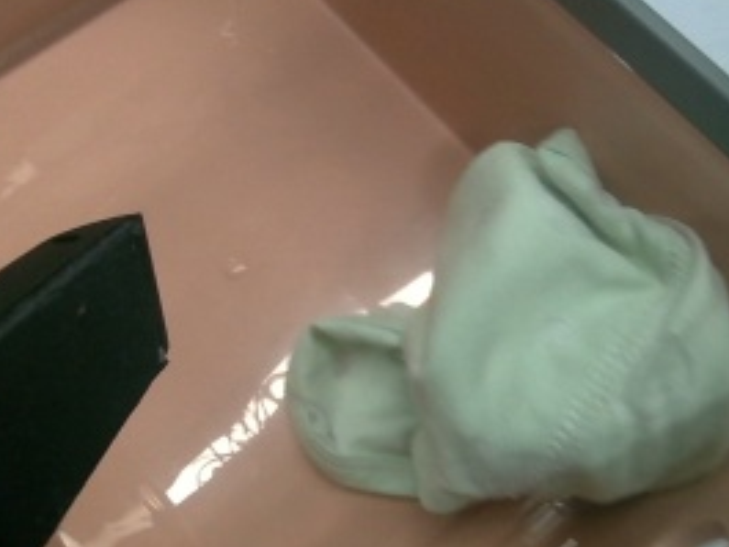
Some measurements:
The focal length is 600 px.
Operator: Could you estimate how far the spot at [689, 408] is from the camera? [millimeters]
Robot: 117 millimeters.
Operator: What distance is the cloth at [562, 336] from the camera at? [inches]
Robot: 5.1 inches.
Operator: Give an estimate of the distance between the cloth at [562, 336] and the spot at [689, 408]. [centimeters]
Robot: 2.9 centimeters.
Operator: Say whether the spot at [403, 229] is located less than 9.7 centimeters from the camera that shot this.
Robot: No.
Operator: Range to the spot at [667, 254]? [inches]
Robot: 5.1 inches.
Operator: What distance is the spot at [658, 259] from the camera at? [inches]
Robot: 5.1 inches.
